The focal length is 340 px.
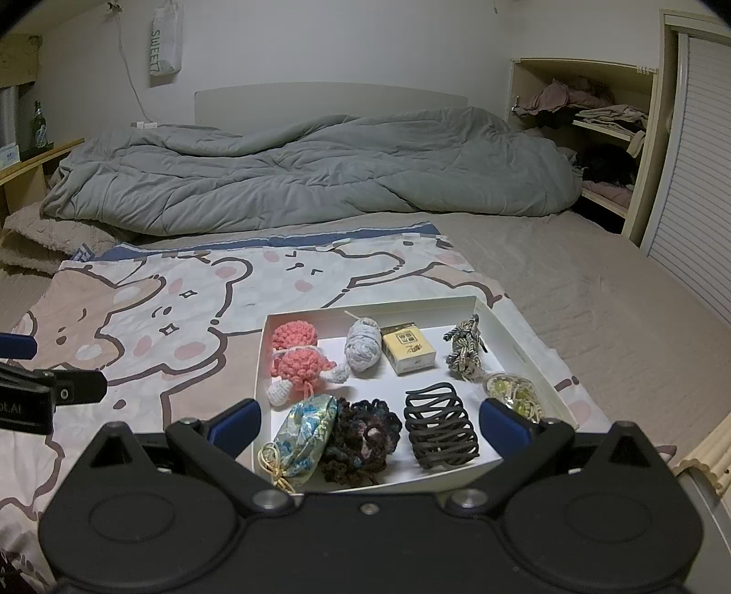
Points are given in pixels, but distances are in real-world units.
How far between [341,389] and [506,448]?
0.320m

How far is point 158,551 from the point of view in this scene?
0.036 meters

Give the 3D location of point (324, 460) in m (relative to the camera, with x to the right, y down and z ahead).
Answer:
(-0.043, 0.126, 0.280)

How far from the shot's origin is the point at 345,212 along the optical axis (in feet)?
3.005

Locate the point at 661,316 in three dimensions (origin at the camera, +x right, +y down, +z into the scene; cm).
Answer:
(67.3, -0.1, 58.1)

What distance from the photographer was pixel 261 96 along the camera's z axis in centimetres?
109.3

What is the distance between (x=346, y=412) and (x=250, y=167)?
94.3 cm

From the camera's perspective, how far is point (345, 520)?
0.051 meters

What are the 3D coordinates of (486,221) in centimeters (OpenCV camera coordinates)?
(34.0, -28.5, 94.9)

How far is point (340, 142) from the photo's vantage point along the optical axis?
1.079 meters

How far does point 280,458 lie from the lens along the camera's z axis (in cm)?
27.5

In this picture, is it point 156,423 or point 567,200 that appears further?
point 567,200

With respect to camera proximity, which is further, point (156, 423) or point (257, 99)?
point (257, 99)

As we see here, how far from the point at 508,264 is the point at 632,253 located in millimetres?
492

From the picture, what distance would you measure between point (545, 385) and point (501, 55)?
159.2 centimetres

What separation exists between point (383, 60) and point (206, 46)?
74.1cm

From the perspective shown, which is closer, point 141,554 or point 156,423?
point 141,554

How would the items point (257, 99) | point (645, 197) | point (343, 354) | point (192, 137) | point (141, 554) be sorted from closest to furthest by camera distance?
point (141, 554), point (343, 354), point (645, 197), point (192, 137), point (257, 99)

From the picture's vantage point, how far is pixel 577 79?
1041mm

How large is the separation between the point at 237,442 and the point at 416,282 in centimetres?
54.2

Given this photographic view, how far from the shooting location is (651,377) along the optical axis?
1.434ft

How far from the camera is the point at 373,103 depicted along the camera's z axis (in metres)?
1.202

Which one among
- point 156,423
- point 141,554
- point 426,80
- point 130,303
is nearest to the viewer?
point 141,554
